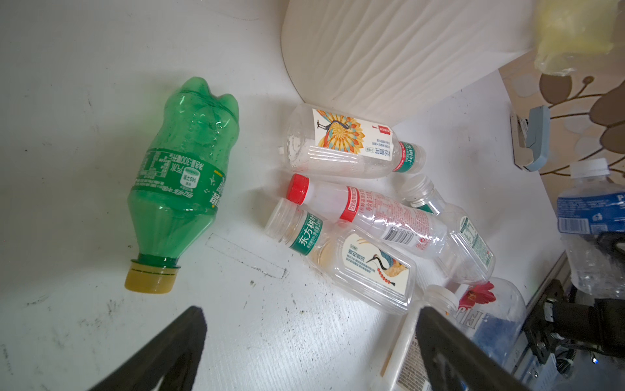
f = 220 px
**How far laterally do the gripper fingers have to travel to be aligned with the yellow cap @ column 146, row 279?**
With respect to the gripper tips, the lateral displacement of the yellow cap @ column 146, row 279 is 113 millimetres left.

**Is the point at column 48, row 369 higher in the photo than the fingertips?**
No.

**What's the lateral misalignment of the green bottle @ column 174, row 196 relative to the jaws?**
Taken left-right from the claw, the green bottle @ column 174, row 196 is located 95 millimetres left.

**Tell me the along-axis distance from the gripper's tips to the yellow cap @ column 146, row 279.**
For the fingertips to be even with the yellow cap @ column 146, row 279, the arm must advance 51 millimetres.

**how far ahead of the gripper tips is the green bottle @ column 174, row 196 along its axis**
The axial distance from the jaws to the green bottle @ column 174, row 196 is 77 millimetres.

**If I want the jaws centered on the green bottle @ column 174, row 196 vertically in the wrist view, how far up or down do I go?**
On the wrist cam picture, the green bottle @ column 174, row 196 is away from where the fingers aim, vertically, by 19 millimetres up.

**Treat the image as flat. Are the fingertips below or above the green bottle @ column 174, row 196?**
The fingertips appear below the green bottle @ column 174, row 196 in the image.

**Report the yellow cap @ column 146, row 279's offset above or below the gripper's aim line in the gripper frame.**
In the gripper's own frame, the vertical correction needed to align with the yellow cap @ column 146, row 279 is 28 millimetres down.

